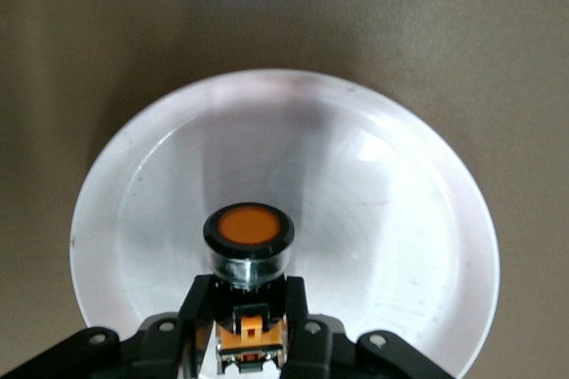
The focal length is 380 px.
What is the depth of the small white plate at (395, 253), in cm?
15.7
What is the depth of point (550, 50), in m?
0.148
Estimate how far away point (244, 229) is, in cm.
14.7
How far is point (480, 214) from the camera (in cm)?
14.9
